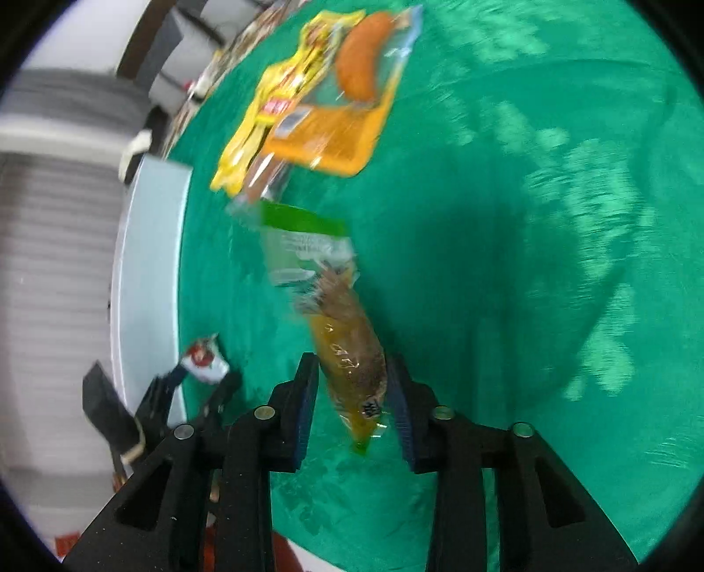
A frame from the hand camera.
- What's the z-distance of the point at (446, 100) from the camera? Reply in plain English.
- From the viewpoint of this photo, the point at (446, 100) is 12.2 cm away.
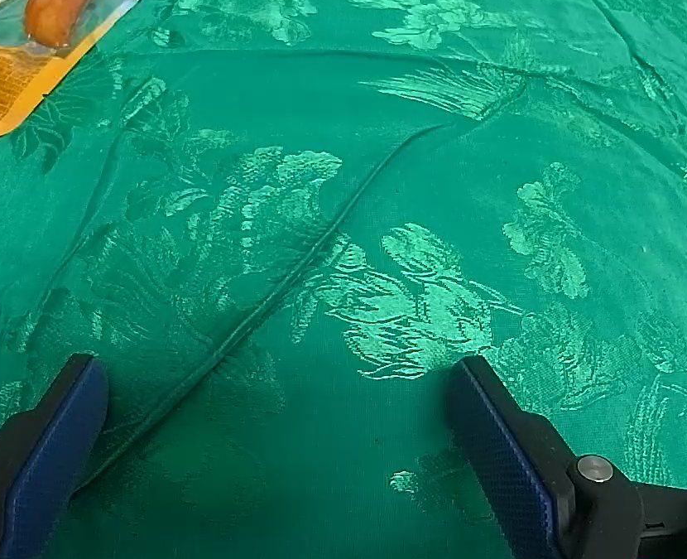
- What's the z-distance of the point at (159, 424) from the camera? Reply in plain English.
- From the viewpoint of this photo, the point at (159, 424) is 11.2 cm away.
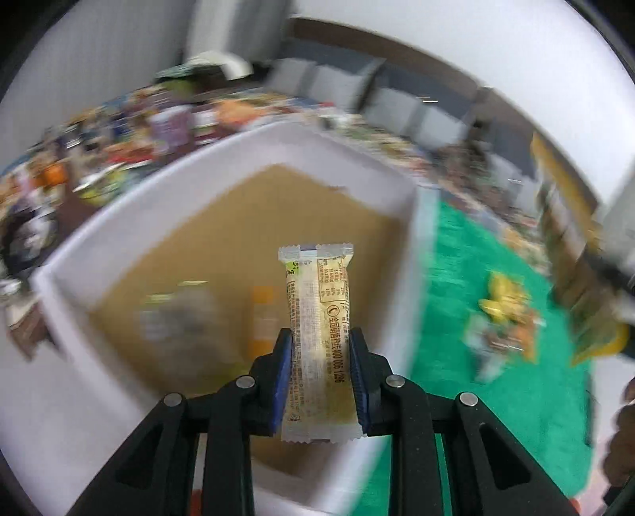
- What's the z-distance of the point at (243, 252) from the camera? Reply in plain English.
- From the viewpoint of this photo, the point at (243, 252) is 30.9 cm away.
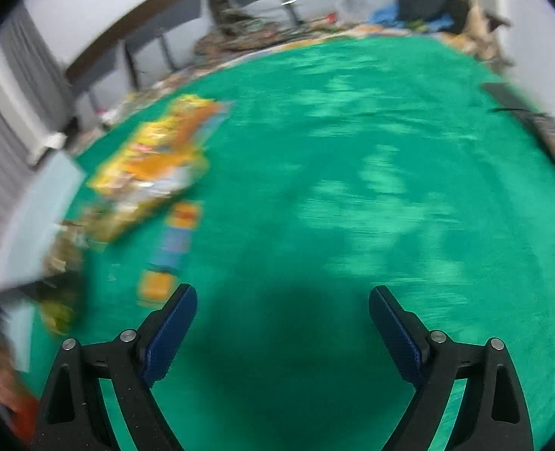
- What's the z-distance of the point at (151, 100) from the camera? Reply in plain English.
- From the viewpoint of this photo, the point at (151, 100) is 80.7 cm away.
